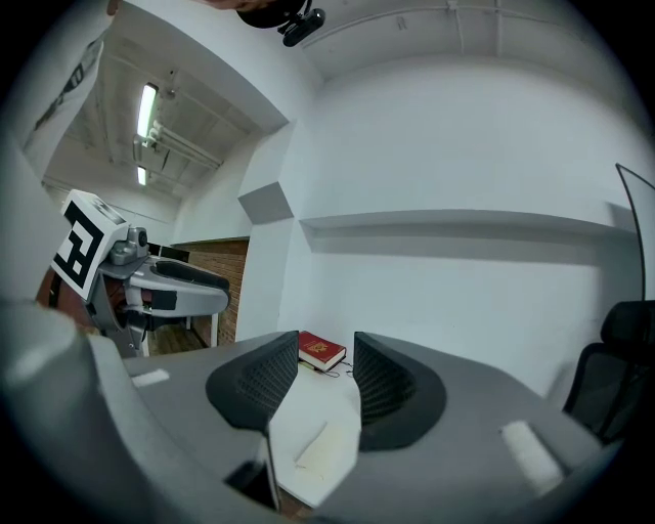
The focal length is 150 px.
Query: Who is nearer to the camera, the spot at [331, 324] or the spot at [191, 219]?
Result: spot at [331, 324]
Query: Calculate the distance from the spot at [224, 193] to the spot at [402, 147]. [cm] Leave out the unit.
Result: 180.6
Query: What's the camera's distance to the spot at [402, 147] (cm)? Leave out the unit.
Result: 53.8
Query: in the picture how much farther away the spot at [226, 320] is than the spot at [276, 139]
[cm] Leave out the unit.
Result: 54.3
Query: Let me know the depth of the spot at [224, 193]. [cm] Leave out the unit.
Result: 150.6
